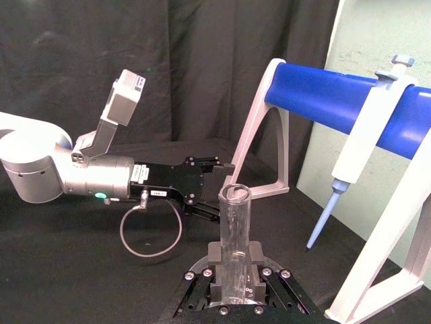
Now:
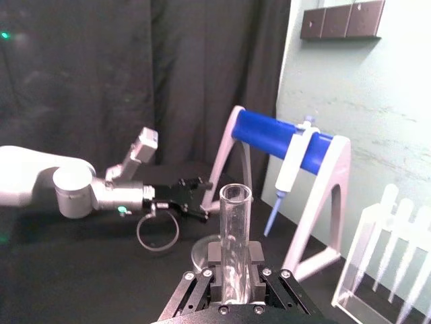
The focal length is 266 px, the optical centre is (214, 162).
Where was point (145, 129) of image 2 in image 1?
[124, 71]
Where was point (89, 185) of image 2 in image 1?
[48, 158]
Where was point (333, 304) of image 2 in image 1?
out of view
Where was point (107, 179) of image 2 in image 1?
[74, 150]
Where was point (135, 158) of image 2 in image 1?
[107, 117]
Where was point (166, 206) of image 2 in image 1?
[164, 195]
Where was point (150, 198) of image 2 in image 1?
[141, 183]
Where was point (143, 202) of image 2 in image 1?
[130, 187]
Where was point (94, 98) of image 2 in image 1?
[96, 54]
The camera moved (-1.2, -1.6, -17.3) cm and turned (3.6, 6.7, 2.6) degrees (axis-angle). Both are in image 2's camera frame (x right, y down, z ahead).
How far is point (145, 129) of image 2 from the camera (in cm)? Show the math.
Same point in image 1: (124, 71)
Lens distortion: small
With the camera's turn undone = (124, 71) rotated by (-3.6, -6.7, -2.6) degrees = (86, 90)
Shift in x = 86 - 145 = -59 px
Pixels from centre = 86 - 214 = -128 px
Depth = (focal length * move right - pixels from centre * move ahead) / shift = (266 * (-1.2) - (-128) * (-17.3)) / (-59) = (-319.2 - 2214.4) / (-59) = -2533.6 / (-59) = 42.9 cm
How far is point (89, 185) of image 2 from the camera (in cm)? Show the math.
Same point in image 1: (48, 158)
Lens distortion: small
With the camera's turn undone = (48, 158) rotated by (-3.6, -6.7, -2.6) degrees = (1, 184)
Shift in x = 1 - 89 = -88 px
Pixels from centre = 1 - 214 = -213 px
Depth = (focal length * move right - pixels from centre * move ahead) / shift = (266 * (-1.2) - (-213) * (-17.3)) / (-88) = (-319.2 - 3684.9) / (-88) = -4004.1 / (-88) = 45.5 cm
